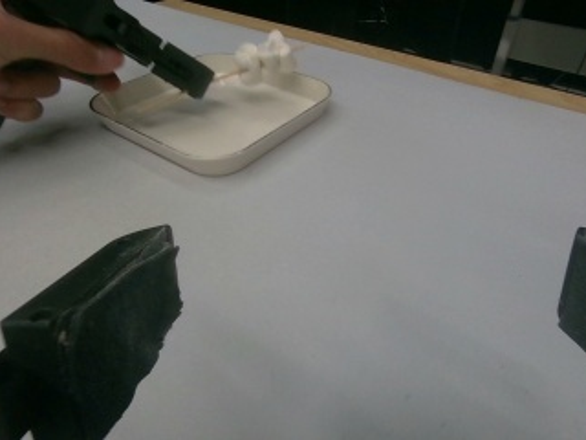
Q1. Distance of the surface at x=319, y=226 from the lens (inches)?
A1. 9.2 inches

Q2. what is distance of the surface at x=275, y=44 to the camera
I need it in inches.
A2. 13.6 inches

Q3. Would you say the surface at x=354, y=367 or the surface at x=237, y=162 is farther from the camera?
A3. The surface at x=237, y=162

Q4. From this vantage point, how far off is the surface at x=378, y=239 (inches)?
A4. 8.8 inches

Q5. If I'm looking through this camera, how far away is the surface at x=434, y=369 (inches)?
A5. 6.5 inches

